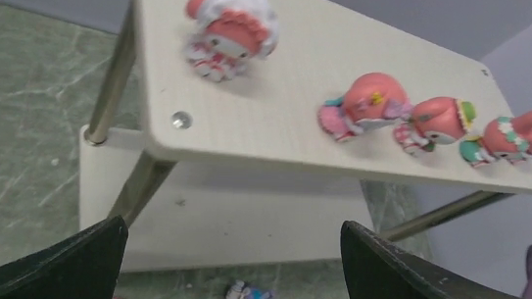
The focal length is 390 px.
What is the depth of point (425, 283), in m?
0.084
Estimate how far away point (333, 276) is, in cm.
69.3
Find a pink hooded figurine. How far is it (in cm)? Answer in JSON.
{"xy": [235, 18], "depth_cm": 21.6}
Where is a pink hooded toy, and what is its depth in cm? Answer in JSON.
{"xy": [527, 135], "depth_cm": 35.2}
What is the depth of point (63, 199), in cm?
51.9
